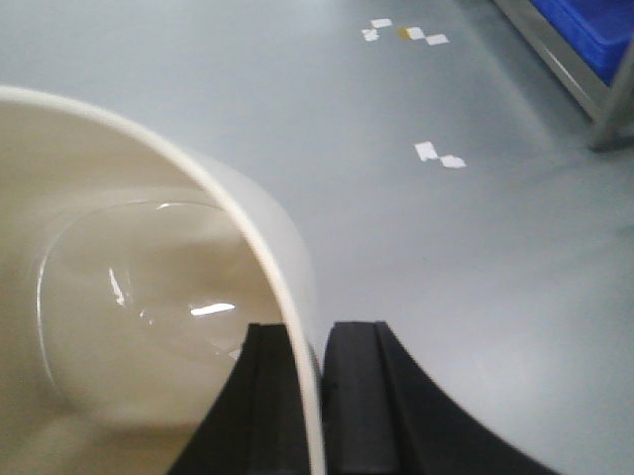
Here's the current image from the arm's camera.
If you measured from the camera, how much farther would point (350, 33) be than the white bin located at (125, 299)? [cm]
Something like 166cm.
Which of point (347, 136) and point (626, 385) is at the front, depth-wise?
point (626, 385)
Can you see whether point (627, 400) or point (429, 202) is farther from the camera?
The farther one is point (429, 202).
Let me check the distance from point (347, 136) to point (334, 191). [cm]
About 22cm apart.
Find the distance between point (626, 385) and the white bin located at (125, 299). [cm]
About 111cm apart.
